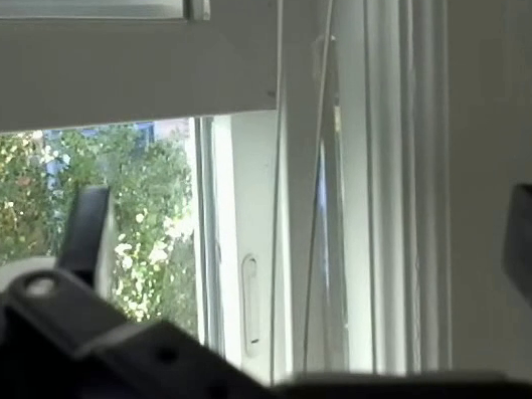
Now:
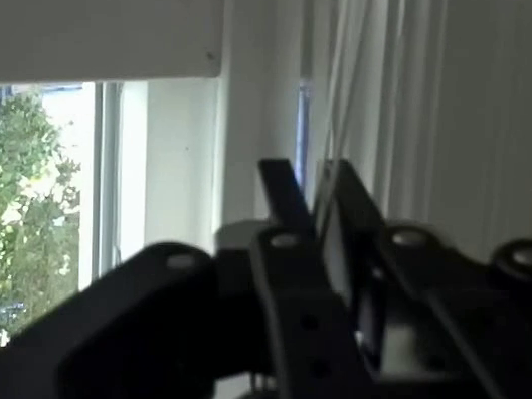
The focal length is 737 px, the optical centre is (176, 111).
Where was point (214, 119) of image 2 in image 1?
[279, 142]
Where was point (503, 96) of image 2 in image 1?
[519, 110]
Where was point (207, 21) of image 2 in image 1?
[266, 69]
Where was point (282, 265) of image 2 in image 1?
on the gripper
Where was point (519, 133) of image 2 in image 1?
out of view
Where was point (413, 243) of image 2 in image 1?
on the gripper
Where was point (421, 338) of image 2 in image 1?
on the gripper
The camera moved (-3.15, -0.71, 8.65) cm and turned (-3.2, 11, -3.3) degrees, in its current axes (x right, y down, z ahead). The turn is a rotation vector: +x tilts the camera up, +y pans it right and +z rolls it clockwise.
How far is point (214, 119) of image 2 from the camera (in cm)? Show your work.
In image 1: (279, 142)
Lens distortion: small
With the camera's turn undone = (279, 142) rotated by (3.2, -11, 3.3) degrees = (136, 102)
Shift in x = 136 − 214 = -78 px
Pixels from centre = 136 − 176 = -40 px
Depth = (focal length × move right − pixels from centre × move ahead) / shift = (737 × (-3.15) − (-40) × 8.65) / (-78) = (-2321.55 − (-346)) / (-78) = -1975.55 / (-78) = 25.3 cm
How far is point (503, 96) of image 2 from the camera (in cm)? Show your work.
In image 1: (519, 110)
Lens distortion: small
With the camera's turn undone = (519, 110) rotated by (3.2, -11, 3.3) degrees = (360, 85)
Shift in x = 360 − 503 = -143 px
Pixels from centre = 360 − 176 = 184 px
Depth = (focal length × move right − pixels from centre × move ahead) / shift = (737 × (-3.15) − 184 × 8.65) / (-143) = (-2321.55 − 1591.6) / (-143) = -3913.15 / (-143) = 27.4 cm
